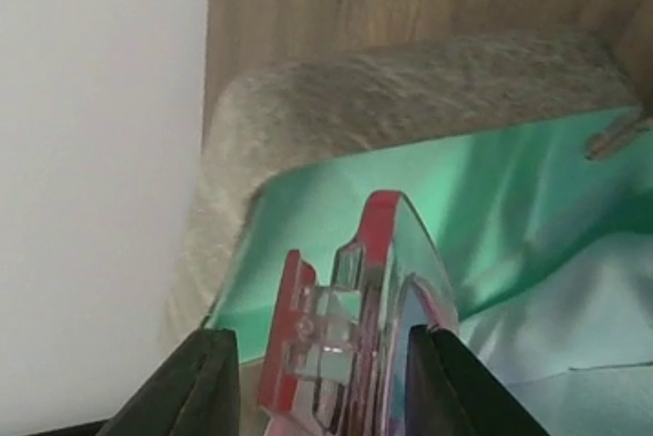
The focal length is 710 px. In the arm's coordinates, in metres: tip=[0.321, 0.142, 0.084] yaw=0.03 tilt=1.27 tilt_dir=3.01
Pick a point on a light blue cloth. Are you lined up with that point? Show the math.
Light blue cloth: at (632, 354)
Going straight down, the gripper lands at: (383, 363)
Error right in the picture: about -0.014 m, ignoring height (the point only appears right of the landing spot because of the viewpoint)
Error up in the picture: about -0.020 m
Picture right, in the arm's axes = (cos(yaw), sin(yaw)) = (cos(0.03), sin(0.03)) = (1.000, 0.030)
Picture up, in the arm's axes = (-sin(yaw), cos(yaw)) = (-0.030, 1.000)
Move = error right * picture right + error up * picture up = -0.014 * (1.000, 0.030) + (-0.020) * (-0.030, 1.000) = (-0.013, -0.020) m
New position = tip + move = (0.321, 0.142) + (-0.013, -0.020) = (0.308, 0.122) m
Length of the move = sqrt((-0.013)^2 + (-0.020)^2) = 0.024 m
Lined up (within 0.02 m)? 0.024 >= 0.02, so no
